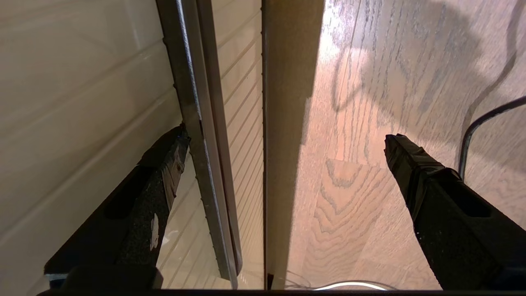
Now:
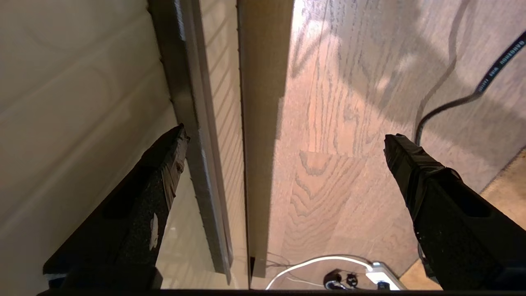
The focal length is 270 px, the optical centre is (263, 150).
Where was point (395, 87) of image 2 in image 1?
[438, 89]
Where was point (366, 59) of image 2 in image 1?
[405, 56]
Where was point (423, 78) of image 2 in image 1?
[472, 78]
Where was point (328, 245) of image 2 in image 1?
[354, 269]
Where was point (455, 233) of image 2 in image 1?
on the gripper
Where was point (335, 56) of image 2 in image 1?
[369, 52]
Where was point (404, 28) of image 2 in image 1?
[451, 19]
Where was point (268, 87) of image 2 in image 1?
[295, 86]
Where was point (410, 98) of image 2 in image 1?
[455, 102]
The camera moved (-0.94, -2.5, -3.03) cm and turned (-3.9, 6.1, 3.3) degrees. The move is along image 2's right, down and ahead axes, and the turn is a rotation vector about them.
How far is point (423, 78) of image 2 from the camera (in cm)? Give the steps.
Match in image 1: (472, 78)
Lens distortion: small
Corrected for the turn = (472, 78) rotated by (3.9, -6.1, -3.3) degrees = (429, 53)
Disparity in y = 53 - 78 = -25 px
Pixels from centre = 53 - 150 = -97 px
Depth = (focal length * move down - pixels from centre * move ahead) / disparity = (270 * (-2.5) - (-97) * (-3.03)) / (-25) = (-675 - 293.91) / (-25) = -968.91 / (-25) = 38.8 cm
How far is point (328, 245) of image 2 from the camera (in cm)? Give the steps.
Match in image 1: (354, 269)
Lens distortion: small
Corrected for the turn = (354, 269) rotated by (3.9, -6.1, -3.3) degrees = (327, 240)
Disparity in y = 240 - 245 = -5 px, too small to triangulate
Depth by eye: about 78.3 cm
